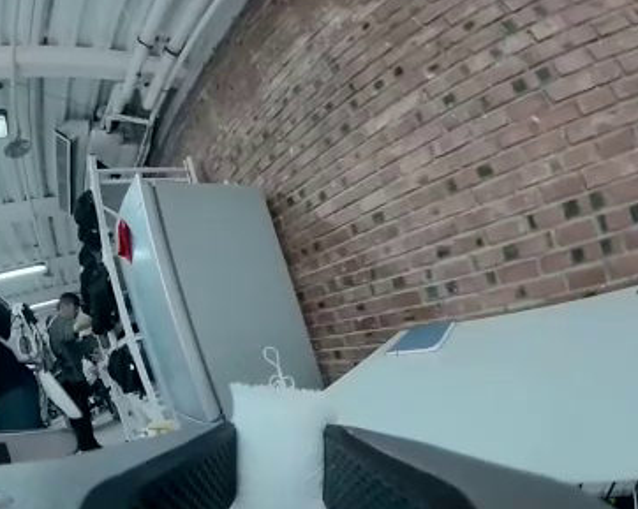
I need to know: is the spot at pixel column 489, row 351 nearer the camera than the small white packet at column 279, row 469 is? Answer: No
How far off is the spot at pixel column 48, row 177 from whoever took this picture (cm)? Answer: 198.6 cm
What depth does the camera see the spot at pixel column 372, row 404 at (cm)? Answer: 46.9 cm
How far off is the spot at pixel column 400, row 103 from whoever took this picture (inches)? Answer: 33.2 in
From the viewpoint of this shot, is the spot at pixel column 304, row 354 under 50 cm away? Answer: No
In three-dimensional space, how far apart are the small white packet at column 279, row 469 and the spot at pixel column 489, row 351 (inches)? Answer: 23.5 in
